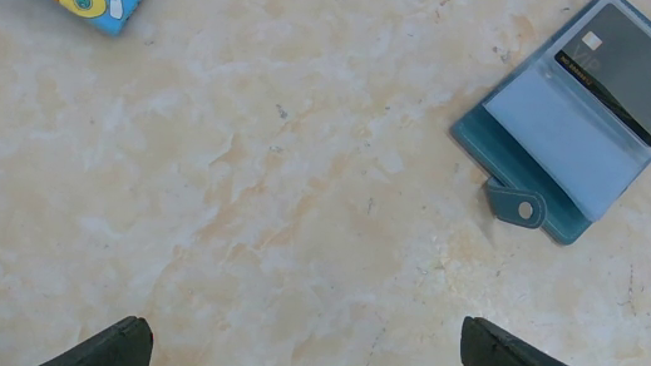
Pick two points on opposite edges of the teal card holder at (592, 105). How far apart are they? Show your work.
Physical span ~ 10.0 cm
Edges: (521, 64), (634, 177)
Apparent span = sqrt((634 - 521)**2 + (177 - 64)**2) = 160 px
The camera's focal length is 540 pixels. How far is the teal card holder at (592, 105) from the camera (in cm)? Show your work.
Depth = focal length * physical span / apparent span = 540 * 10.0 / 160 = 33.8 cm
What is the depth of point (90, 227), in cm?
32.7
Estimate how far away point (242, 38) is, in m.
0.353
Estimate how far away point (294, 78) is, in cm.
35.0
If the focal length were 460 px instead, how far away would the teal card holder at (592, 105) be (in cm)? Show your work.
Depth = focal length * physical span / apparent span = 460 * 10.0 / 160 = 28.8 cm
